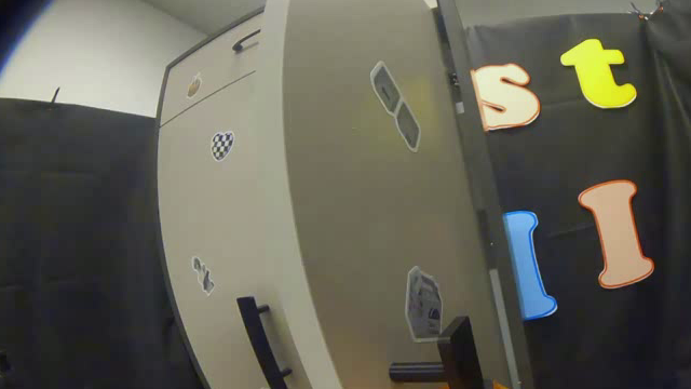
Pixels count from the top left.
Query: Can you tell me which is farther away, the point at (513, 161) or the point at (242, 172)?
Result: point at (513, 161)
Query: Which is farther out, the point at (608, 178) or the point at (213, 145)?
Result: point at (608, 178)
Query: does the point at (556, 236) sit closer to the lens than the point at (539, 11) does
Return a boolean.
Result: True
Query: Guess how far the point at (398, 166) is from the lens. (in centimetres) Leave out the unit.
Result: 18.4
